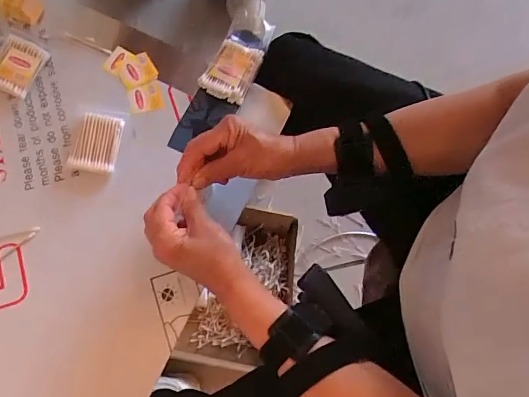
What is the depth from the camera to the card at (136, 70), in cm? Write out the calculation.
Edges: (119, 78), (153, 63)
Physical size across the line of sight ≈ 5.0 cm
Size in pixels = √((153 - 119)² + (78 - 63)²) = 37 px
Focal length ≈ 410 px
Distance = focal length × physical size / size in pixels = 410 × 5.0 / 37 = 55.4 cm
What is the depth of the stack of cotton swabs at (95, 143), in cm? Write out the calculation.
Edges: (102, 114), (89, 172)
Physical size across the line of sight ≈ 7.4 cm
Size in pixels = √((102 - 89)² + (172 - 114)²) = 59 px
Distance = focal length × physical size / size in pixels = 410 × 7.4 / 59 = 51.4 cm
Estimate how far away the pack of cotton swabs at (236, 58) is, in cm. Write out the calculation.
Edges: (263, 21), (223, 100)
Physical size across the line of sight ≈ 12.0 cm
Size in pixels = √((263 - 223)² + (100 - 21)²) = 89 px
Distance = focal length × physical size / size in pixels = 410 × 12.0 / 89 = 55.3 cm
